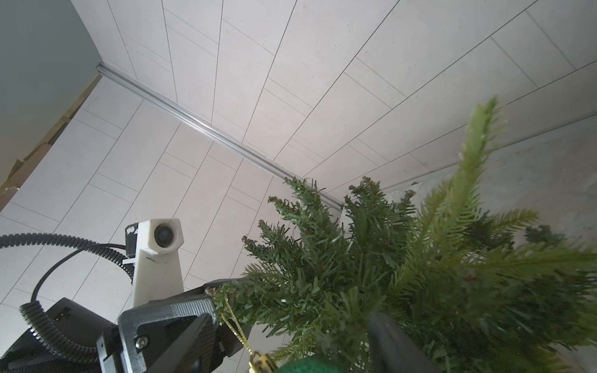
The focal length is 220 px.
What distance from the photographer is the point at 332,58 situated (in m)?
0.426

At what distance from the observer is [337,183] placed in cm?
79.9

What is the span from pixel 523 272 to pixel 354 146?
510mm

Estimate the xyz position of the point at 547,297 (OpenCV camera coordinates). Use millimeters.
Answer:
(141, 59, 127)

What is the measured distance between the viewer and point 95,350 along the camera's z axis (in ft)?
0.594

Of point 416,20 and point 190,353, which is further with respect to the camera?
point 416,20

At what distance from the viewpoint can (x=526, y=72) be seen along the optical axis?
0.338m

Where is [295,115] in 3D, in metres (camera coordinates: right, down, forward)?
(-0.009, -0.175, 0.589)

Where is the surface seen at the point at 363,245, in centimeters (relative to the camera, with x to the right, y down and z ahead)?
(5.6, 4.9, 19.4)

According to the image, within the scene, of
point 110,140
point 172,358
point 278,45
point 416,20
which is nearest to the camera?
point 172,358

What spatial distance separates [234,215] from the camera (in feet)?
2.540

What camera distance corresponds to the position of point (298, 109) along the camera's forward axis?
22.40 inches

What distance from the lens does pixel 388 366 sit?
0.077 m

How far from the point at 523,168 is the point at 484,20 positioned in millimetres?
237

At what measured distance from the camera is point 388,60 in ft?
1.290

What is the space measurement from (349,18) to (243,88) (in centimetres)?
31.1

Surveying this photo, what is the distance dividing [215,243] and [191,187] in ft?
0.647

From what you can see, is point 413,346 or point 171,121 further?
point 171,121

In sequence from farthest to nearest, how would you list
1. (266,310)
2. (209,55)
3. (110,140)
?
(110,140) → (209,55) → (266,310)

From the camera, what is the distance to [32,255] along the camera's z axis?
1.850ft

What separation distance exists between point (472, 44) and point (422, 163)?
10.85 inches

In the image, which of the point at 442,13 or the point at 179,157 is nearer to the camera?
the point at 442,13

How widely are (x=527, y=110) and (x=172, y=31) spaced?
0.709m
